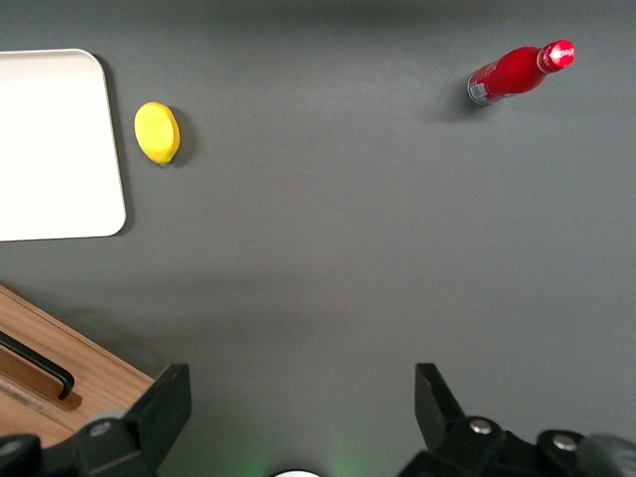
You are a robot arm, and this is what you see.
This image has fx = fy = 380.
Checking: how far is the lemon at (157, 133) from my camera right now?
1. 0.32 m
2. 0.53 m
2.
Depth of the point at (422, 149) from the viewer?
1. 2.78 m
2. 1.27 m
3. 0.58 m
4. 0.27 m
3.
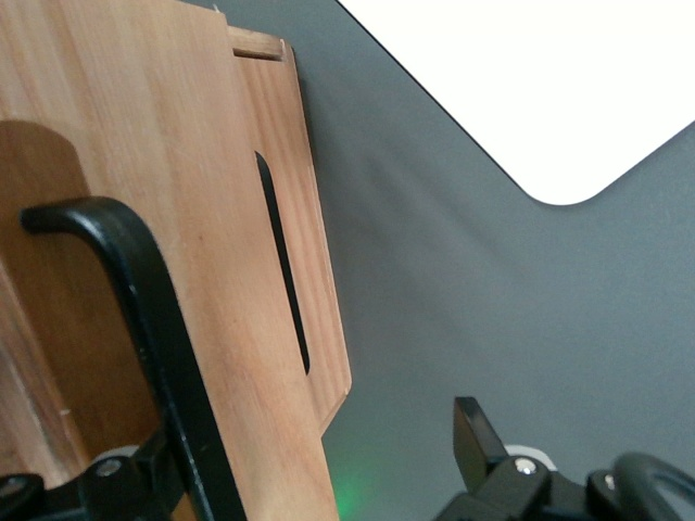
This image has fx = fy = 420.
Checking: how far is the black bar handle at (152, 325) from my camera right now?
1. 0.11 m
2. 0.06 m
1.
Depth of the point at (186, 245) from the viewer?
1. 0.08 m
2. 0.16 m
2.
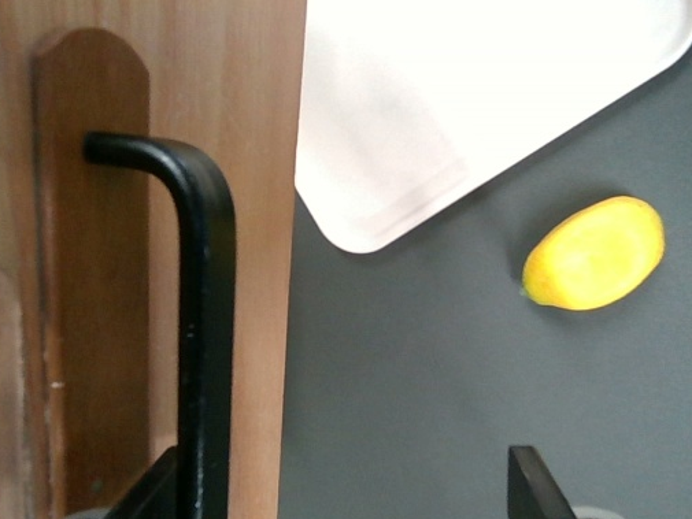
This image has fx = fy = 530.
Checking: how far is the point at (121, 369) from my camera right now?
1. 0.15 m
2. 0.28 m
1.
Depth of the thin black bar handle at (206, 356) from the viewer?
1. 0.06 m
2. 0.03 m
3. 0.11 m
3.
